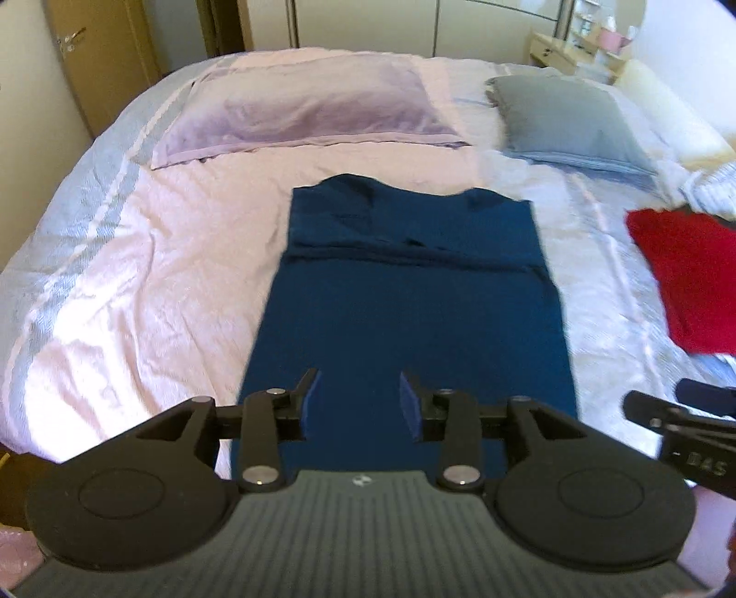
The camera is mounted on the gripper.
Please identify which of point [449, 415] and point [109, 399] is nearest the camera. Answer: Point [449, 415].
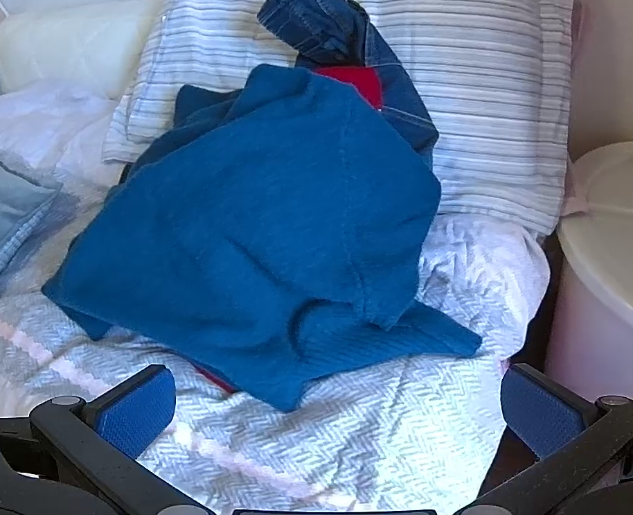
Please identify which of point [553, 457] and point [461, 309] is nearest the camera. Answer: Point [553, 457].
